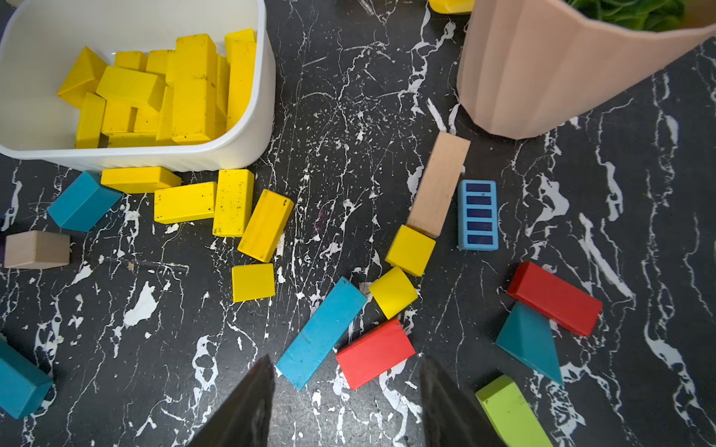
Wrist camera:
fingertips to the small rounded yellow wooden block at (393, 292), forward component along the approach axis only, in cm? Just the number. 9.6
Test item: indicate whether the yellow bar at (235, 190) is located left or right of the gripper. left
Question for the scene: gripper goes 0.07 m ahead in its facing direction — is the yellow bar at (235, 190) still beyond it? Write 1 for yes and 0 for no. 1
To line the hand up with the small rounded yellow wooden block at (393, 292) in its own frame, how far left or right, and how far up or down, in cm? right 3.6; down 4.6
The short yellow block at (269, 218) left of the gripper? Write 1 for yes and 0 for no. 1
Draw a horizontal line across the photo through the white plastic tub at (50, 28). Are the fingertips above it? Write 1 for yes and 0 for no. 0
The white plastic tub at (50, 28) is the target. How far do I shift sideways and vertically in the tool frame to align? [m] left 0.286; up 0.139
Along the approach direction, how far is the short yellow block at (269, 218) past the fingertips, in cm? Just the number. 14.8
